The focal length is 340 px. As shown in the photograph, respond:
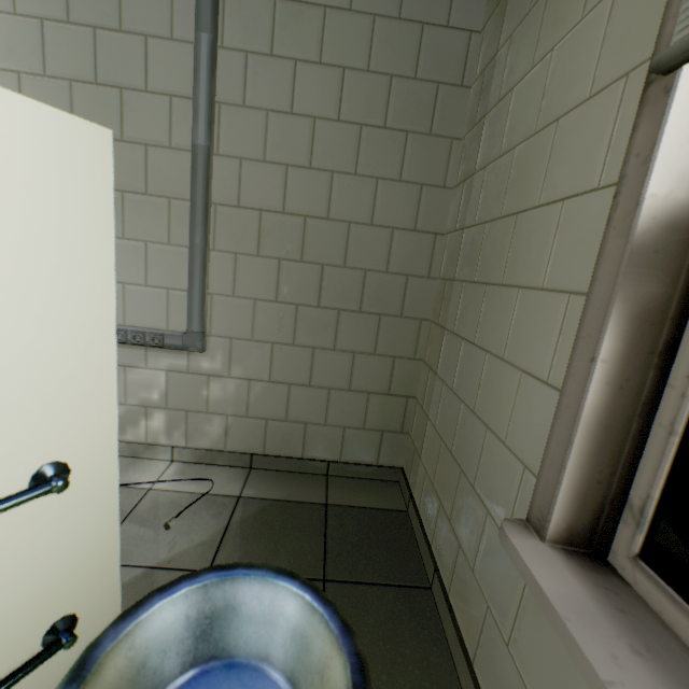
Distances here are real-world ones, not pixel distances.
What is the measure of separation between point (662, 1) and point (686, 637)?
1.26m

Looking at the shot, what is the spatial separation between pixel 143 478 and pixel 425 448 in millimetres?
1645

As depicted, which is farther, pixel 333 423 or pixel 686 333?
pixel 333 423

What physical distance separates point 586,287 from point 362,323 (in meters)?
1.33

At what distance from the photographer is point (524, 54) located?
4.21 feet

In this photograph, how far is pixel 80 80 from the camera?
176 centimetres

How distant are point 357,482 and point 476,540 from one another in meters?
1.10

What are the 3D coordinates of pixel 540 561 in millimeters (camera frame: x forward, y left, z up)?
(800, -456, -504)

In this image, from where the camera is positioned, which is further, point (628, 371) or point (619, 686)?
point (628, 371)

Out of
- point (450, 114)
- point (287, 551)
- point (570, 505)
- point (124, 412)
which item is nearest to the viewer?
point (570, 505)

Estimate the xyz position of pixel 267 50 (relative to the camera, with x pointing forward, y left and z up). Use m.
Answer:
(1.76, 0.39, 1.50)

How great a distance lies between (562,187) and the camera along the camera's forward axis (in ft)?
3.20

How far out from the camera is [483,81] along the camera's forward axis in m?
1.66

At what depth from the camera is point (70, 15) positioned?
5.58 ft

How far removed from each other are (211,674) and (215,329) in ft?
5.63

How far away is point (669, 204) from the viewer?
683 mm

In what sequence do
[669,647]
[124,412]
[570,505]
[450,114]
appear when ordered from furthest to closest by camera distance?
1. [124,412]
2. [450,114]
3. [570,505]
4. [669,647]

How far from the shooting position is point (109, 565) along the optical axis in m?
0.73

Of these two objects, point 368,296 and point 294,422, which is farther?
point 294,422

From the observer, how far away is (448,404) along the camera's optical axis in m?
1.64

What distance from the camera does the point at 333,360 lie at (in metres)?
2.13

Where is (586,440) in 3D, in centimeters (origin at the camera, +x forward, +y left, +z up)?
(80, -56, -22)

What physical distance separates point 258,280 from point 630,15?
1721 millimetres
